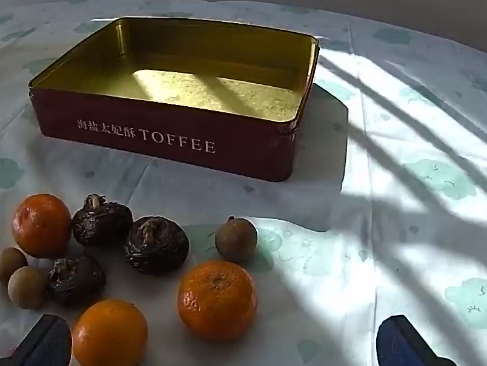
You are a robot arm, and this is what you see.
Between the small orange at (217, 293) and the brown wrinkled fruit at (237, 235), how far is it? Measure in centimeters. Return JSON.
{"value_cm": 4.6}
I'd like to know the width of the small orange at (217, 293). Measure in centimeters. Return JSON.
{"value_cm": 4.0}
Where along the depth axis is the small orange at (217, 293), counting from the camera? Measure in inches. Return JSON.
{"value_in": 7.0}
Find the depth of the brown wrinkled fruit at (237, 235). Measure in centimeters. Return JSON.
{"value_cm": 21.4}
